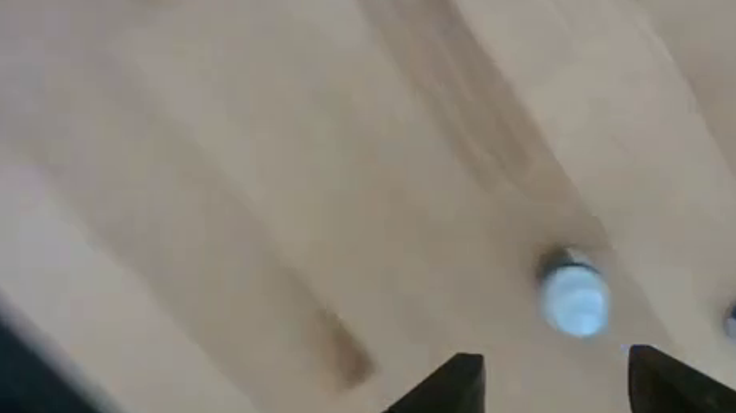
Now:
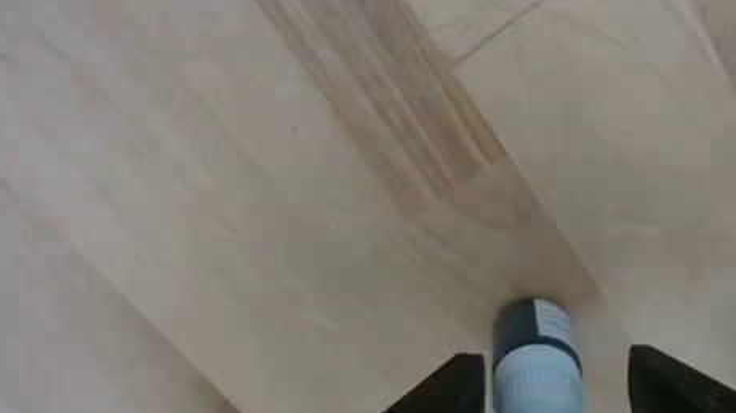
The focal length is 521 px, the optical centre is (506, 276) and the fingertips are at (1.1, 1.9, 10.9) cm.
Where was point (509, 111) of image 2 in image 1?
[554, 123]
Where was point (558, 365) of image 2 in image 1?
[587, 281]
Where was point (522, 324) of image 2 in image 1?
[560, 259]
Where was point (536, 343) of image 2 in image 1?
[572, 265]
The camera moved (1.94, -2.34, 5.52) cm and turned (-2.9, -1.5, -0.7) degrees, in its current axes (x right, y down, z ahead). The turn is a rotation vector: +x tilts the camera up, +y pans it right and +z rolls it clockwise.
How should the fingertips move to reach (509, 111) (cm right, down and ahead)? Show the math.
In image 1: (554, 123)
Lens distortion: small
With the camera's turn undone = (554, 123) rotated by (2.9, 1.5, 0.7) degrees = (571, 94)
Disparity in x = 571 − 509 = 62 px
Pixels from centre = 571 − 506 = 65 px
Depth = (focal length × move right − pixels from centre × move ahead) / disparity = (521 × 1.94 − 65 × 5.52) / 62 = (1010.74 − 358.8) / 62 = 651.94 / 62 = 10.5 cm
Right of the camera = (x − centre x) × depth / focal length = (509 − 506) × 10.5 / 521 = 0.1 cm
Down from the camera = (y − centre y) × depth / focal length = (111 − 276) × 10.5 / 521 = -3.3 cm
Offset = (right, down, depth) − fingertips = (0.1, -3.3, 10.5) − (1.1, 1.9, 10.9) = (-1.0, -5.2, -0.4) cm
Between the fingers? no
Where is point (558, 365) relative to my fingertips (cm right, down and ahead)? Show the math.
In image 1: (587, 281)
Lens distortion: small
With the camera's turn undone = (587, 281) rotated by (2.9, 1.5, 0.7) degrees = (601, 256)
Disparity in y = 256 − 365 = -109 px
Pixels from centre = 256 − 276 = -20 px
Depth = (focal length × move down − pixels from centre × move ahead) / disparity = (521 × (-2.34) − (-20) × 5.52) / (-109) = (-1219.14 − (-110.4)) / (-109) = -1108.74 / (-109) = 10.2 cm
Right of the camera = (x − centre x) × depth / focal length = (558 − 506) × 10.2 / 521 = 1.0 cm
Down from the camera = (y − centre y) × depth / focal length = (365 − 276) × 10.2 / 521 = 1.7 cm
Offset = (right, down, depth) − fingertips = (1.0, 1.7, 10.2) − (1.1, 1.9, 10.9) = (-0.1, -0.2, -0.7) cm
Between the fingers? yes
